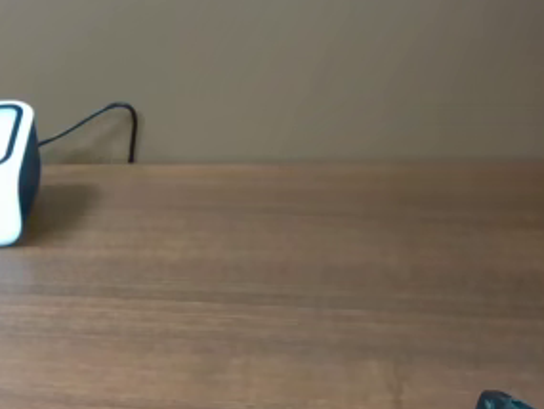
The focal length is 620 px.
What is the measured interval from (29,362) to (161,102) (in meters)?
0.310

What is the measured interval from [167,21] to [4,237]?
245 mm

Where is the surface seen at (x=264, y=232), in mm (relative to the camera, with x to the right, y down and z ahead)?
(-8, 22, 502)

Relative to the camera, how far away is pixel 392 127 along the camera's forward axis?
2.017ft

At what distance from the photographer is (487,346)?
1.277 feet

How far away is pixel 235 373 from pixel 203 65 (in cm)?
32.1

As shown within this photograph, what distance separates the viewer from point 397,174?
0.597 m

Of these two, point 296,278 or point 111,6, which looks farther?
point 111,6

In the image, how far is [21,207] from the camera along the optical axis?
0.477m

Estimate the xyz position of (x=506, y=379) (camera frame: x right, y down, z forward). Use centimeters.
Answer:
(12.6, 9.6, 36.6)

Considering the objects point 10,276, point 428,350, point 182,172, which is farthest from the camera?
point 182,172

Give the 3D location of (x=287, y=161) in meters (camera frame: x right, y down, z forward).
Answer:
(0.013, -0.043, 0.627)

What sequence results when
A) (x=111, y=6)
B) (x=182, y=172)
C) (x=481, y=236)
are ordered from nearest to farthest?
(x=481, y=236) < (x=111, y=6) < (x=182, y=172)

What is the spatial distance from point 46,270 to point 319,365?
0.709 ft

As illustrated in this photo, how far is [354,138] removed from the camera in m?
0.619

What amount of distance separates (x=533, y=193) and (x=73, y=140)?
1.402 feet

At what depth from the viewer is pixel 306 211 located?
53.2 cm

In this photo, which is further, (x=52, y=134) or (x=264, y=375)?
(x=52, y=134)

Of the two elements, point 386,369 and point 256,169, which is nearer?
point 386,369

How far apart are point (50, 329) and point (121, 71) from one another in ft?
0.938

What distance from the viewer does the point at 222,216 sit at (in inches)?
20.62

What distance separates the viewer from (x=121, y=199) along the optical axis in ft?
1.808

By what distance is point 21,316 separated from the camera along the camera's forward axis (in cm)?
39.9
